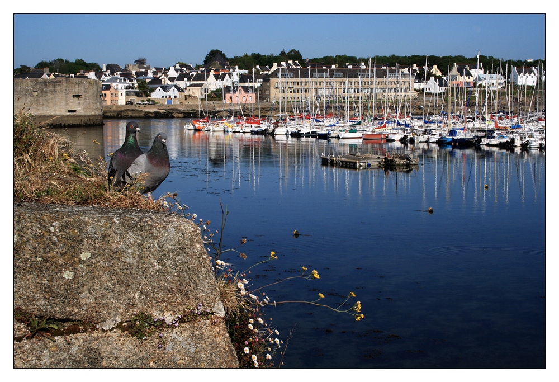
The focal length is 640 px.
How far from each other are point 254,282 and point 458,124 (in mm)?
61213

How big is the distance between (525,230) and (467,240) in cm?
276

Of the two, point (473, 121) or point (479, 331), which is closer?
point (479, 331)

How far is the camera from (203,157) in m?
44.0

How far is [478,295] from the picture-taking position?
12.8m

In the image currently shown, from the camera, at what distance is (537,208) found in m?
23.6

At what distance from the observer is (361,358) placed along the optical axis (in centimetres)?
962

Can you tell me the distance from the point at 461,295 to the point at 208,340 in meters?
8.39

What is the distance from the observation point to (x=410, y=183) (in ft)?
101

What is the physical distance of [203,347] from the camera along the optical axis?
18.3 ft

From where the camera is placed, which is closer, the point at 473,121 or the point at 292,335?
the point at 292,335

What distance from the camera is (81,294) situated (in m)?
5.30

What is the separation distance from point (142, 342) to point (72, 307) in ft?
2.15

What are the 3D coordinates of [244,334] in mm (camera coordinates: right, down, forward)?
(-361, 1477, 6574)

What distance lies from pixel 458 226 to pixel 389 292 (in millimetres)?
8112

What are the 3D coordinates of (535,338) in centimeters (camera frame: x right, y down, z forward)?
(430, 247, 1069)

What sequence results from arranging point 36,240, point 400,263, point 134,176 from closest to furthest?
1. point 36,240
2. point 134,176
3. point 400,263

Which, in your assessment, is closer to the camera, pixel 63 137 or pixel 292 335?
pixel 63 137

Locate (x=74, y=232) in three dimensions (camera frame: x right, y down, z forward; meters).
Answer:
(-1.68, 0.34, 5.24)

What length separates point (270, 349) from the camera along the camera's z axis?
786cm

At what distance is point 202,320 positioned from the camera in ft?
18.5

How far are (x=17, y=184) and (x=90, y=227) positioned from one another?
1.30 meters

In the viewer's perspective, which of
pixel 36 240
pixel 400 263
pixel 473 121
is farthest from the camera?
pixel 473 121
